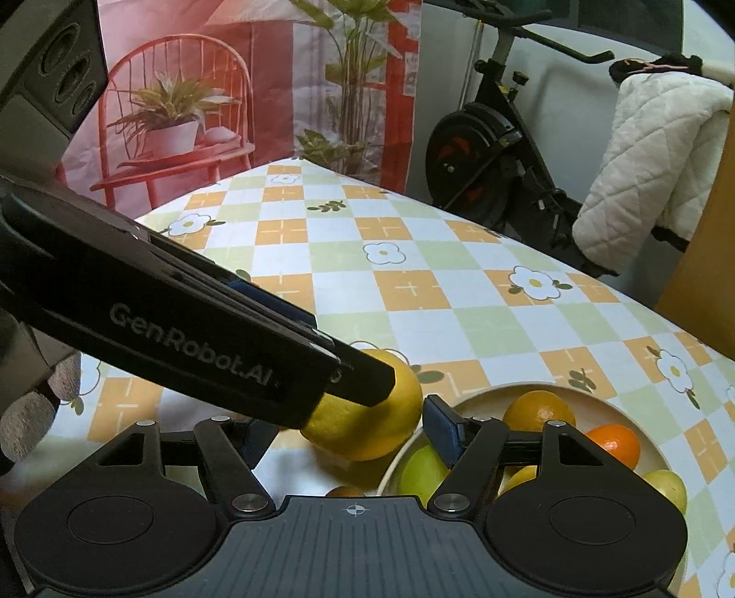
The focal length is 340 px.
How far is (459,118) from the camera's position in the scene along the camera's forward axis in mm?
1028

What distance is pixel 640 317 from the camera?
0.275 metres

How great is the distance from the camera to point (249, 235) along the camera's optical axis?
344 millimetres

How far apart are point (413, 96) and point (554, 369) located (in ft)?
3.176

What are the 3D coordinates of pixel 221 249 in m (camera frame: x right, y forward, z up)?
(-0.133, 0.324, 0.073)

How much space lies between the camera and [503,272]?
314 mm

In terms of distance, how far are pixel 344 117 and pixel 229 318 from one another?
97.0 centimetres

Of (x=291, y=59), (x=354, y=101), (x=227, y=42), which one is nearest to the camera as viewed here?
(x=227, y=42)

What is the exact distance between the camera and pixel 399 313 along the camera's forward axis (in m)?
0.263

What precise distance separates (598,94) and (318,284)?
1.216 metres

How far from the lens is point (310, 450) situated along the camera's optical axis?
18.0 centimetres

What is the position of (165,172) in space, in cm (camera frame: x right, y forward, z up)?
(-49.4, 74.0, 39.0)

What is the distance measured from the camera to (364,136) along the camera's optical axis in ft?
2.993

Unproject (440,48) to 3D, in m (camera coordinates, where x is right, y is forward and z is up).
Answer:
(0.364, 1.054, 1.134)

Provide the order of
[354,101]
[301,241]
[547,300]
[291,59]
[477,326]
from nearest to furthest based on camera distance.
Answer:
1. [477,326]
2. [547,300]
3. [301,241]
4. [291,59]
5. [354,101]

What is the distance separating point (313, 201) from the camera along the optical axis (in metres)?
0.411

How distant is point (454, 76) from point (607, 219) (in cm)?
106.2

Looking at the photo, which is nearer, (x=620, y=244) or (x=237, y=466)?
(x=237, y=466)

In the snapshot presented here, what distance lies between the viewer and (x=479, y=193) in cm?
109.1

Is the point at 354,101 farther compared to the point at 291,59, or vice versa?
the point at 354,101

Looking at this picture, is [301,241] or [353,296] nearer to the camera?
[353,296]

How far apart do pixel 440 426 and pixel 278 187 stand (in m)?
0.420

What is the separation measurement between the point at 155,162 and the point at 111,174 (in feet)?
0.416
